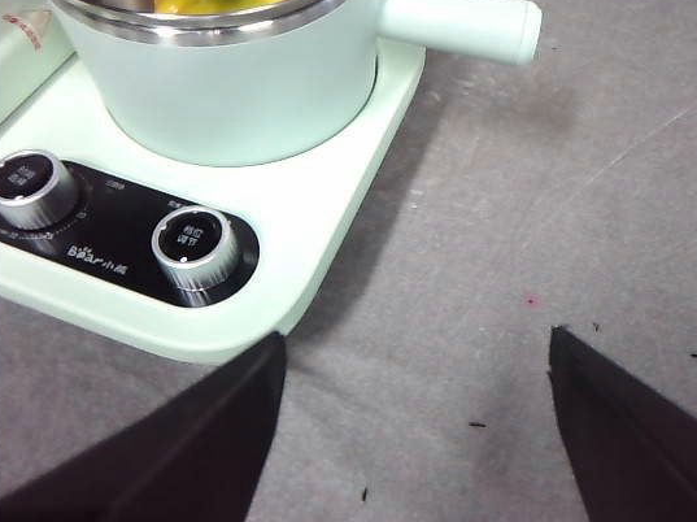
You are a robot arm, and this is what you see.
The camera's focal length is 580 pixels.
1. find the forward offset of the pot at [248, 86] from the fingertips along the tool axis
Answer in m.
around 0.16 m
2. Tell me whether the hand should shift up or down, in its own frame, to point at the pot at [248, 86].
up
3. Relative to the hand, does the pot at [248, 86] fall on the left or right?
left
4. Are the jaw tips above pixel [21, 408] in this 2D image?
yes
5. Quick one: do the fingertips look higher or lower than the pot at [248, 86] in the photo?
lower
